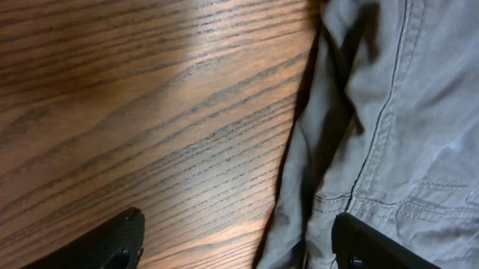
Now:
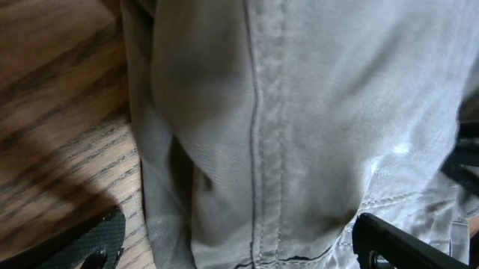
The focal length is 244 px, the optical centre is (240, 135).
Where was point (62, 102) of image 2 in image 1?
[273, 85]
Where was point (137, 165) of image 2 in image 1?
[289, 127]
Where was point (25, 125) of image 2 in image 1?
[255, 93]
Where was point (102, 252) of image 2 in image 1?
on the gripper
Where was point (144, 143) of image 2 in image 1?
[299, 115]
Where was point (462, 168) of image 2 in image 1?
out of view
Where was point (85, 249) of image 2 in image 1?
on the gripper
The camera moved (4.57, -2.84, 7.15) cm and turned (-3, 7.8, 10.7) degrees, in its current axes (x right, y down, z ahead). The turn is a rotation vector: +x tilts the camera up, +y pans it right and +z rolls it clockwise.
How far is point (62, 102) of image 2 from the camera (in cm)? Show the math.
Same point in image 1: (273, 85)
Lens distortion: small
Without the rotation = (273, 85) rotated by (3, -7.8, -10.7) degrees = (229, 70)
Shift in x = 229 - 62 = 167 px
Pixels from centre = 229 - 240 = -11 px
Depth = (focal length · move right - pixels from centre · move ahead) / shift = (244 · 4.57 - (-11) · 7.15) / 167 = (1115.08 - (-78.65)) / 167 = 1193.73 / 167 = 7.1 cm
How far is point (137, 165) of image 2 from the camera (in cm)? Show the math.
Same point in image 1: (289, 127)
Lens distortion: small
Without the rotation = (289, 127) rotated by (3, -7.8, -10.7) degrees = (252, 109)
Shift in x = 252 - 137 = 115 px
Pixels from centre = 252 - 240 = 12 px
Depth = (focal length · move right - pixels from centre · move ahead) / shift = (244 · 4.57 - 12 · 7.15) / 115 = (1115.08 - 85.8) / 115 = 1029.28 / 115 = 9.0 cm
